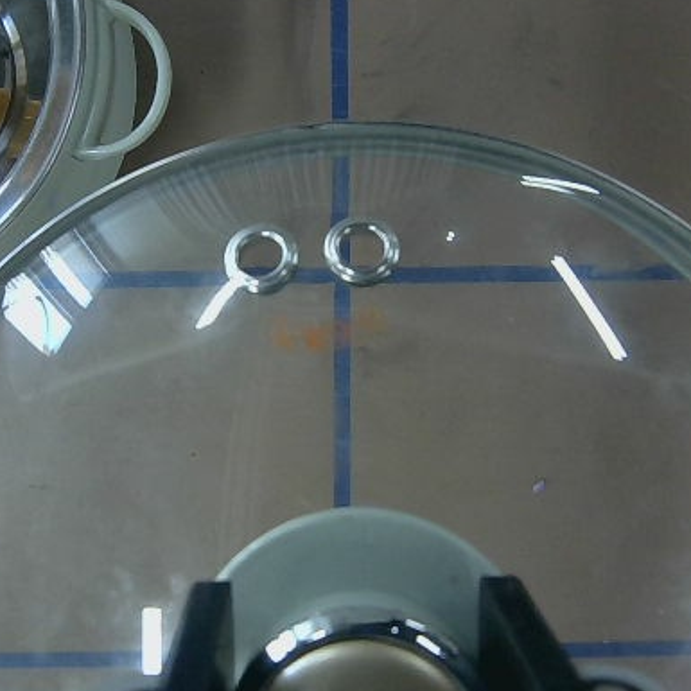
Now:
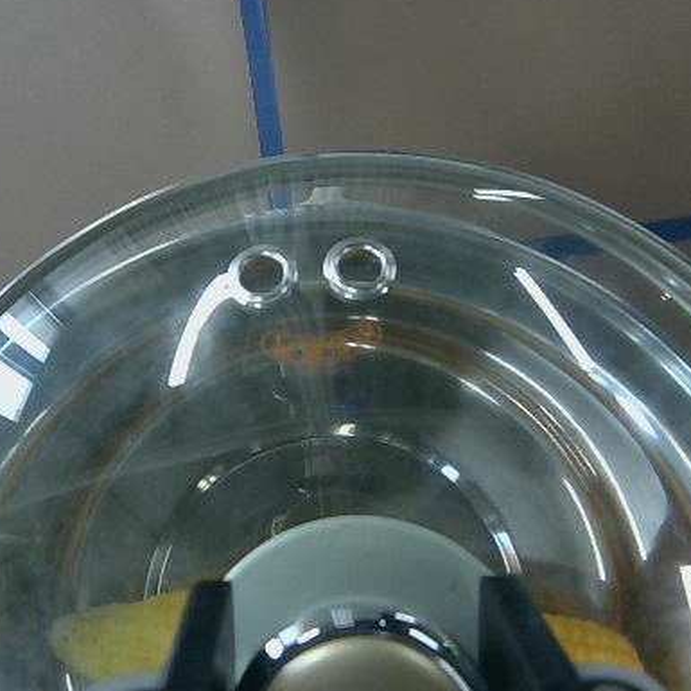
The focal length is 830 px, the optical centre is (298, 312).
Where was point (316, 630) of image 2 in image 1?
moved
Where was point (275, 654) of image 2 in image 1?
moved
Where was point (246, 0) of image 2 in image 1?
out of view
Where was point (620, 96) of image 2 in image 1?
out of view
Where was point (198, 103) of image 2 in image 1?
out of view
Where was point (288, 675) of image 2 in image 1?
moved
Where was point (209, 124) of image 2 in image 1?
out of view
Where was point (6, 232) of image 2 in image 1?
out of view
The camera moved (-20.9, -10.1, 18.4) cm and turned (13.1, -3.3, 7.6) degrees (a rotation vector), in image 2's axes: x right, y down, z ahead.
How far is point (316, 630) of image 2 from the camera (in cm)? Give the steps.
Match in image 1: it moved, so can't triangulate
Depth ≈ 14.5 cm
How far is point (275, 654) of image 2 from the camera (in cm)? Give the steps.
Match in image 1: it moved, so can't triangulate
Depth ≈ 14.3 cm
